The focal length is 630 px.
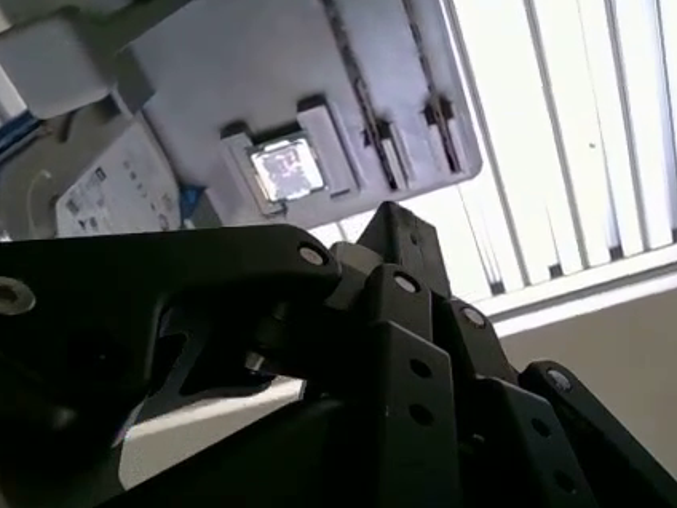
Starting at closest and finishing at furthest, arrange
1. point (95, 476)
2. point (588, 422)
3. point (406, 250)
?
point (95, 476)
point (588, 422)
point (406, 250)

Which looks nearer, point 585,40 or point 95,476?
point 95,476

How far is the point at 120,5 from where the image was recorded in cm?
32.9

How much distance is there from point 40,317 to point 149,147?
11.45 inches

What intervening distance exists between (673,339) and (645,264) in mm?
76

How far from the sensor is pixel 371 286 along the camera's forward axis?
0.381 feet

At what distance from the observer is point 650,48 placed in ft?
1.086

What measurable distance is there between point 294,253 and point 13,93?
32.0 cm

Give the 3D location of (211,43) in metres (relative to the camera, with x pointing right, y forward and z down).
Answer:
(-0.066, 0.335, -0.110)

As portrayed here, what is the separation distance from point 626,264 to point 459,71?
0.569 feet

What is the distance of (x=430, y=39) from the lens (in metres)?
0.328

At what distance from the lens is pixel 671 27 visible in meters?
0.325

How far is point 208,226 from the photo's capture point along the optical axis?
368 mm

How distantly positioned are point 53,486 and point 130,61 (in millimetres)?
303

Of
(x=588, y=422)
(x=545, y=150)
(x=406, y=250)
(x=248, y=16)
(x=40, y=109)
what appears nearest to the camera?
(x=588, y=422)

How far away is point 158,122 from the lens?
1.177 ft

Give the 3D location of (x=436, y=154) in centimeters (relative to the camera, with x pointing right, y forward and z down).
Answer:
(5.6, 35.8, -5.7)

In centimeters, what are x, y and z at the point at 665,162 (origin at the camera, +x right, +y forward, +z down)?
(19.5, 36.7, -5.5)

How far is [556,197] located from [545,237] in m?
0.029

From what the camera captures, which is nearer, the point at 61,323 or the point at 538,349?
the point at 61,323

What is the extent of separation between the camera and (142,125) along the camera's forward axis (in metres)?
0.351

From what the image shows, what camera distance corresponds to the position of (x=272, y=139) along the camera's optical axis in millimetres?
360

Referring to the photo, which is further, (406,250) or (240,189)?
(240,189)
